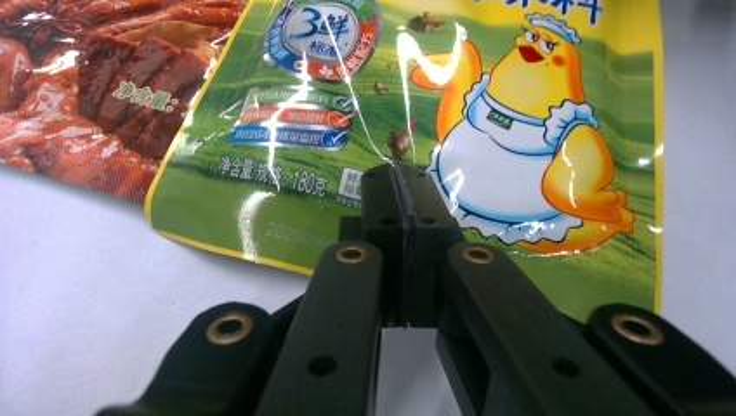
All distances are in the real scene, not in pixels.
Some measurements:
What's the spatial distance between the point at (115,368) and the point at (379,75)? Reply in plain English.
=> Looks like 11.1 centimeters.
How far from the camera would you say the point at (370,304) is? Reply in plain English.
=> Around 6.1 centimeters.
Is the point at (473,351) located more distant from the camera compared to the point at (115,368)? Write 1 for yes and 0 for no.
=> 0
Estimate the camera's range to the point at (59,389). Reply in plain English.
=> The camera is 9.6 centimeters from the point at (59,389).
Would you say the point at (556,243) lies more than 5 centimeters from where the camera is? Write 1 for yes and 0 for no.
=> 1
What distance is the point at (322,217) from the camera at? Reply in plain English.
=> It's roughly 10.6 centimeters from the lens.
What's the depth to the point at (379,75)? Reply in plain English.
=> Maybe 11.8 centimeters.
